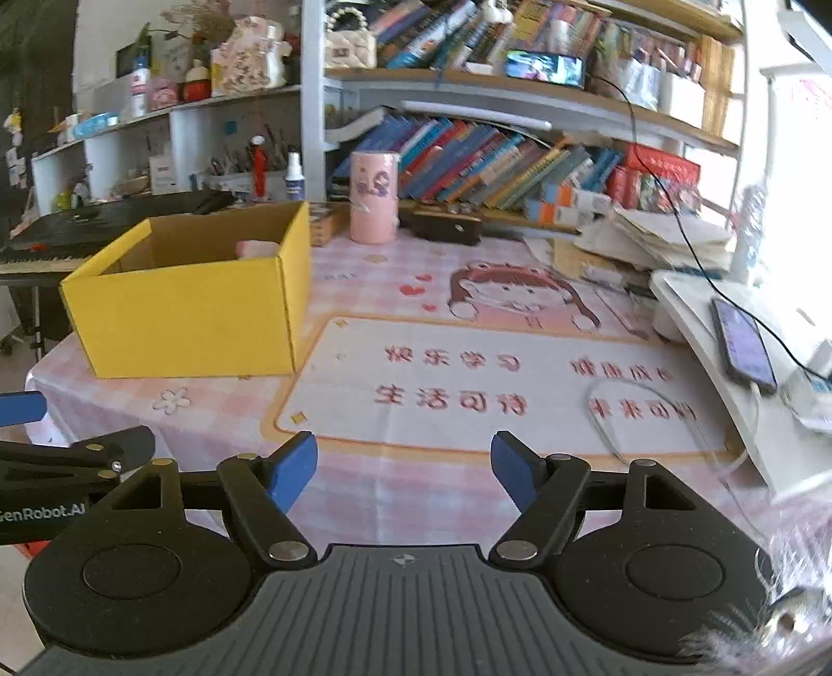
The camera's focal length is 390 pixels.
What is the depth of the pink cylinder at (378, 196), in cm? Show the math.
Real size ≈ 8.3 cm
Edges: (349, 196), (397, 197)
Size in pixels = √((397 - 349)² + (197 - 196)²) = 48 px
Depth = focal length × real size / size in pixels = 390 × 8.3 / 48 = 67.4 cm
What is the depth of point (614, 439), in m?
0.297
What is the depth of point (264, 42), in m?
0.561
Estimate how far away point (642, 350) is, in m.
0.416
